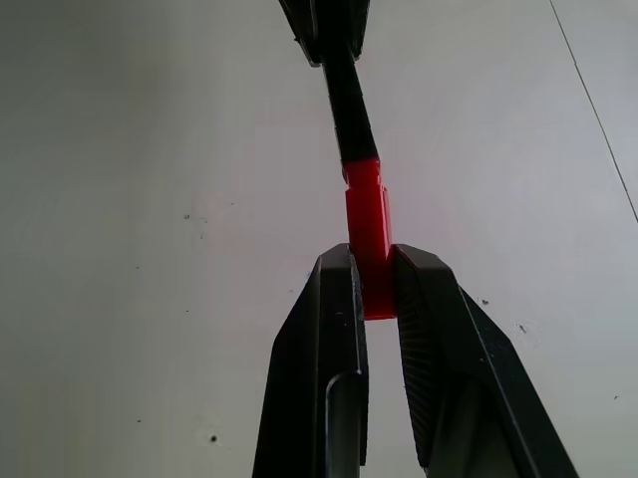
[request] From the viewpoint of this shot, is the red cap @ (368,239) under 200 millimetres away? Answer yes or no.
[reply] Yes
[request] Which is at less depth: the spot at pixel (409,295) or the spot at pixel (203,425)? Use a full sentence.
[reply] Between the spot at pixel (409,295) and the spot at pixel (203,425), the one more in the foreground is the spot at pixel (409,295).
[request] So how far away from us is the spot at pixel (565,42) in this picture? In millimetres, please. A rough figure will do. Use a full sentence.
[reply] The range from the camera to the spot at pixel (565,42) is 297 millimetres.
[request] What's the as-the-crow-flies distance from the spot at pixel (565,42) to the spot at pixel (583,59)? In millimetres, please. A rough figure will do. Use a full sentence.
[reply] Taking depth into account, the spot at pixel (565,42) and the spot at pixel (583,59) are 20 millimetres apart.
